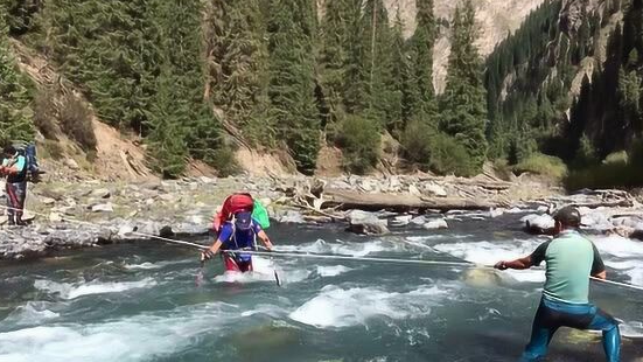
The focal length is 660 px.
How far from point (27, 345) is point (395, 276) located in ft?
26.2

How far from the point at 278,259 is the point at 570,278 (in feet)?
31.1

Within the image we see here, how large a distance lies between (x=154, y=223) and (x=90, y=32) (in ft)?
51.0

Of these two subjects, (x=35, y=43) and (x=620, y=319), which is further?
(x=35, y=43)

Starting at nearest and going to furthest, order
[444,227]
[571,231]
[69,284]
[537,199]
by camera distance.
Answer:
[571,231], [69,284], [444,227], [537,199]

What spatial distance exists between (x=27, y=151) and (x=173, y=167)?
1231 cm

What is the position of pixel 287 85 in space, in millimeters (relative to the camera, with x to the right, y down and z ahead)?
(-2488, -6988, 48644)

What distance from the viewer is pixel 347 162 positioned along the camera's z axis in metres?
52.1

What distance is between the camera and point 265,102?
4605 cm

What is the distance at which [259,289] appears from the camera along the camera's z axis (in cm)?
1289

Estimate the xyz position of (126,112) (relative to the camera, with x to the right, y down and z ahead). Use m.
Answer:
(-9.45, -3.31, 31.92)

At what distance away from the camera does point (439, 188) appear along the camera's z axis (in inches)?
1465

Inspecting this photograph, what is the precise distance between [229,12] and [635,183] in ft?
99.4

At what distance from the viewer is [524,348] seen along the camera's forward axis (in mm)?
9268

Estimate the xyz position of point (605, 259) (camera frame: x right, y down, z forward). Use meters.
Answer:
(7.20, 2.00, 16.99)

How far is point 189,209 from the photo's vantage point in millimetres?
22687

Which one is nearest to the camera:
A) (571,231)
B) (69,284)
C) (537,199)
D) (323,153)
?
(571,231)

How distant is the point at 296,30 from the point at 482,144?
21.2 metres

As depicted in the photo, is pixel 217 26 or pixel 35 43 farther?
pixel 217 26

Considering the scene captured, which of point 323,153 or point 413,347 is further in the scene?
point 323,153

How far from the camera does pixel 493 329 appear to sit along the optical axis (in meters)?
10.3

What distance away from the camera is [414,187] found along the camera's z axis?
119 ft

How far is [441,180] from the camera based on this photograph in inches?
1852
